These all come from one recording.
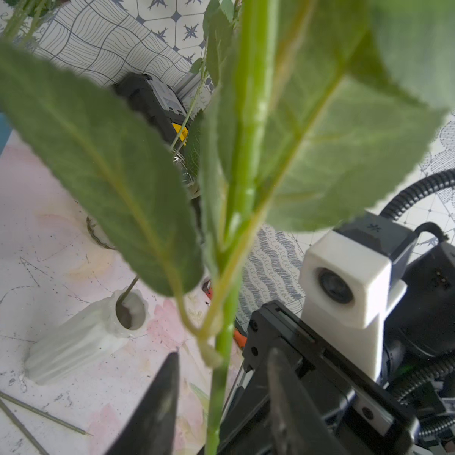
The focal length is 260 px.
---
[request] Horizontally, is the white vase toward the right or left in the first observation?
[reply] left
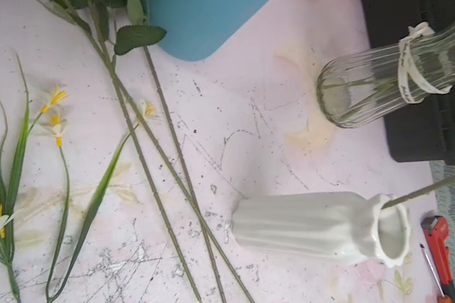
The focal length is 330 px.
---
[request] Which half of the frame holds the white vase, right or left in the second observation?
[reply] right
